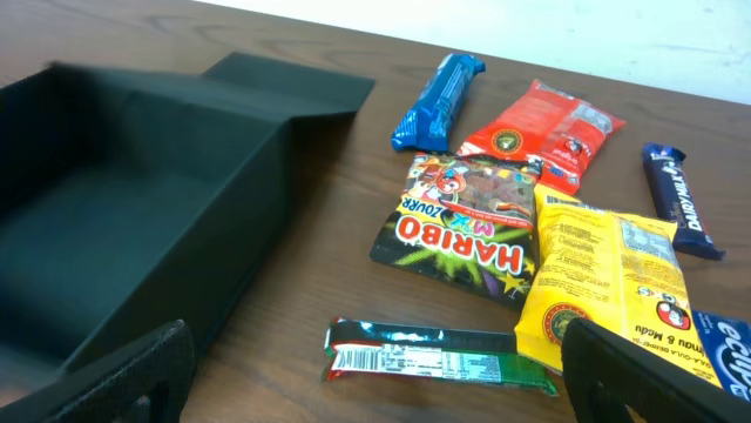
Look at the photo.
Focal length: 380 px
- If the gripper is at the image centre, which way, right or left, must it move in the image to get away from the yellow packet near [608, 280]?
= left
- Hooking the yellow packet near [608, 280] and towing it rightward across the picture would take it which way, toward the centre or away from the centre?
= away from the centre
